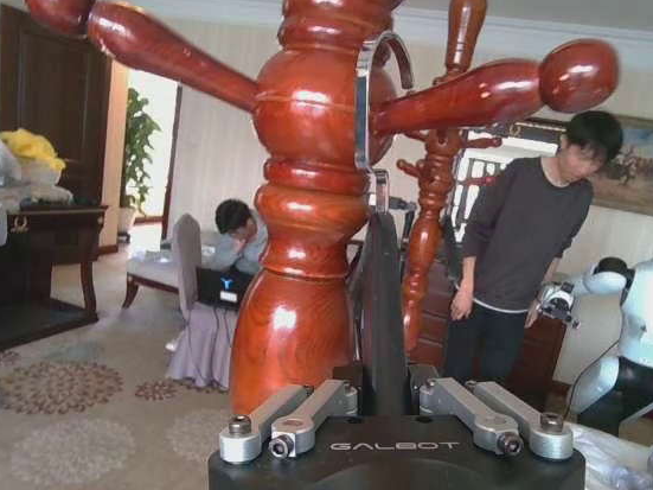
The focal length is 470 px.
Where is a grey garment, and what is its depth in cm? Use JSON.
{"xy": [525, 220], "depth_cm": 186.7}
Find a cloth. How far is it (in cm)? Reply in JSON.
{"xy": [499, 330], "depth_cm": 206.0}
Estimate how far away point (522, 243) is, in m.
1.891
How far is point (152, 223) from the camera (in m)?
5.781
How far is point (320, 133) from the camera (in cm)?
26.0
